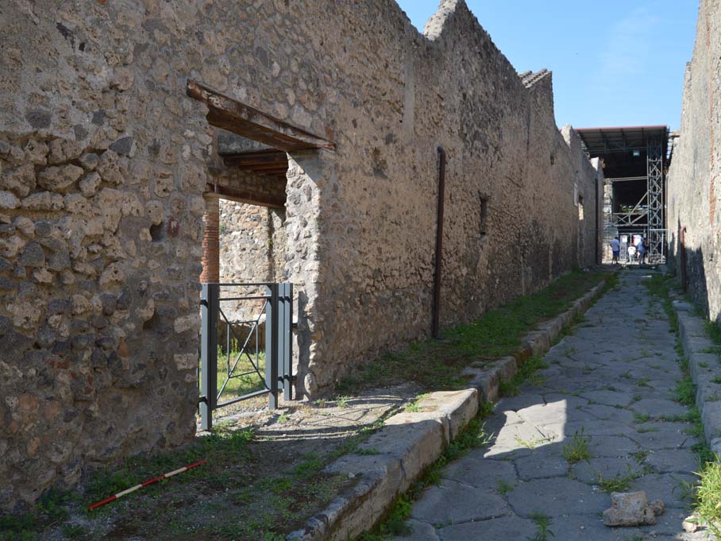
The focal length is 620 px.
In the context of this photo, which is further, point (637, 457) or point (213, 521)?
point (637, 457)

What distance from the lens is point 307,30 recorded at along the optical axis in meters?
4.21

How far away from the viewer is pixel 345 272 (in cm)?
466

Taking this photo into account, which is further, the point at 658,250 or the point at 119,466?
the point at 658,250

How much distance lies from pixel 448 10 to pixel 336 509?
6065 mm

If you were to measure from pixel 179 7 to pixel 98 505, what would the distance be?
2.33m

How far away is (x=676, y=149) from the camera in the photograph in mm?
15592

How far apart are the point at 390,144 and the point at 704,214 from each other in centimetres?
455

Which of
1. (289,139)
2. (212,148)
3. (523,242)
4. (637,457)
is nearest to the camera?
(637,457)

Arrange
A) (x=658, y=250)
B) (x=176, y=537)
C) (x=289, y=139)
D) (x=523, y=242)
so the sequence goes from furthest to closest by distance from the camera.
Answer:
(x=658, y=250) → (x=523, y=242) → (x=289, y=139) → (x=176, y=537)

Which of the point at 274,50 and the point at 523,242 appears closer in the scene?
the point at 274,50

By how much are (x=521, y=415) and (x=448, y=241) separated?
273 centimetres

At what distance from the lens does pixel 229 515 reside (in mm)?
2477

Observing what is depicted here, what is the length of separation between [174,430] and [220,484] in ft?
1.39

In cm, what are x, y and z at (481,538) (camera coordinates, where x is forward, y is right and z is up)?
(269, 52, -115)

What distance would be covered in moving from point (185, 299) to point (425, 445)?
1513mm

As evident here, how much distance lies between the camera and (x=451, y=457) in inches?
146

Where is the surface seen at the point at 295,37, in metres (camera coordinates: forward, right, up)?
(4.07, -0.42, 1.52)

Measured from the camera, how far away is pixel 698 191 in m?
8.93

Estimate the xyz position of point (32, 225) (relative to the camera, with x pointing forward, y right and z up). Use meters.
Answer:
(2.38, -1.26, 0.17)

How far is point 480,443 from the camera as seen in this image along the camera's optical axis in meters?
3.94

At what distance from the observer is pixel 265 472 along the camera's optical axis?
3.00 metres

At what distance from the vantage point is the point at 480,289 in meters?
7.93
